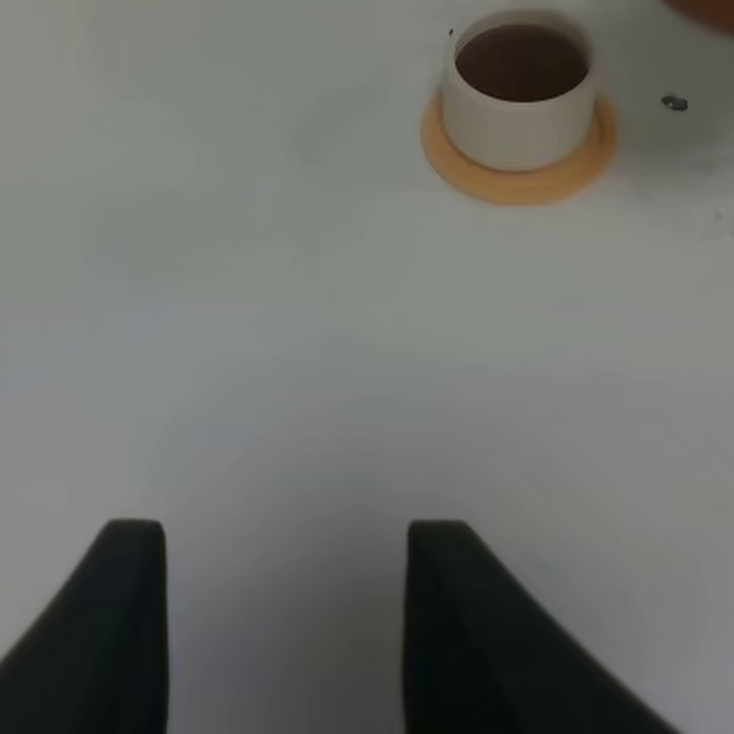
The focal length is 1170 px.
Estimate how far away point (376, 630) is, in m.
0.340
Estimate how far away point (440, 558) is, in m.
0.114
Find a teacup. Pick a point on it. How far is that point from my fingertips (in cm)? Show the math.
Where the fingertips would meet: pixel (295, 562), depth ≈ 12.4 cm
Teacup: pixel (519, 93), depth ≈ 44.2 cm
Ahead = object depth − fingertip depth = 44.2 − 12.4 = 31.8 cm
Right of the fingertips ≈ 9.3 cm
Down from the fingertips ≈ -9.9 cm
Straight-line distance = √(ahead² + right² + down²) = √(31.8² + 9.3² + (-9.9)²) = 34.6 cm
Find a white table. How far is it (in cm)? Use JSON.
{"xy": [24, 192], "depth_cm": 46.0}
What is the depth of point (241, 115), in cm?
47.4
